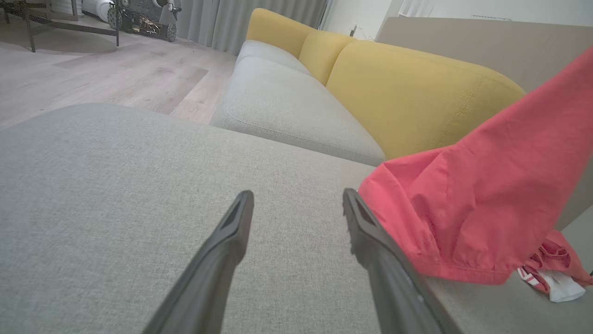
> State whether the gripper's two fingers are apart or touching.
Apart
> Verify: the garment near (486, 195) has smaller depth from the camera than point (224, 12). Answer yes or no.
yes
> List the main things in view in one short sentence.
A grey and yellow sofa, red fabric items, a pale wood-look floor, grey curtains and two gripper fingers are in view.
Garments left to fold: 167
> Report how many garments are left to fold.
167 garments
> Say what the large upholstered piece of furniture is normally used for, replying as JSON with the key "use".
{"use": "sitting or lounging on"}
